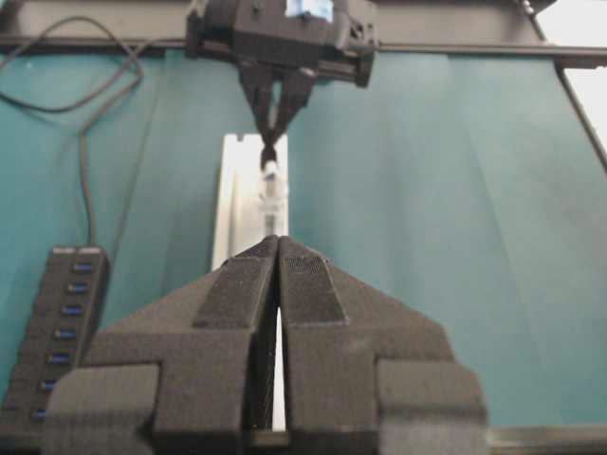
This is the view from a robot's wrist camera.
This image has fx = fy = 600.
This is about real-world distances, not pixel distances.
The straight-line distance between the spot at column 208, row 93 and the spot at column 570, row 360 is 430 mm.
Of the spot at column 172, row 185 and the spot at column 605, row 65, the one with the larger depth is the spot at column 605, row 65.
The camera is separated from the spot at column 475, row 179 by 571 mm.
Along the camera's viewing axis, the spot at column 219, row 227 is 514 mm out.
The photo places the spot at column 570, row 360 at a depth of 447 mm.
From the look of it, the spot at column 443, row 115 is 630 mm from the camera.
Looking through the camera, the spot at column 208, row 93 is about 644 mm away.
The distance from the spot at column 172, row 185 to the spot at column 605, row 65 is 506 mm.
